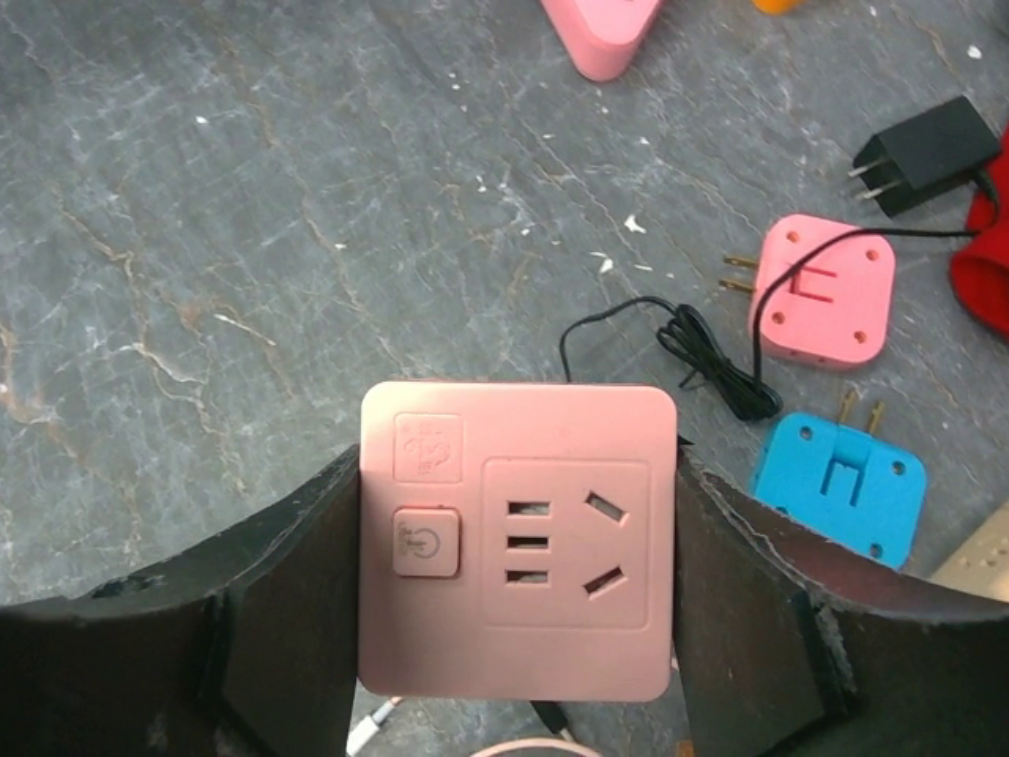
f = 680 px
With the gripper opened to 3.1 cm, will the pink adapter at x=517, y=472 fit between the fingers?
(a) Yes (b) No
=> (b) No
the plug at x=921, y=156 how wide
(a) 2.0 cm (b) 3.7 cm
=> (b) 3.7 cm
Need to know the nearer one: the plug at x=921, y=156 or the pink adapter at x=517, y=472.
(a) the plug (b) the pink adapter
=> (b) the pink adapter
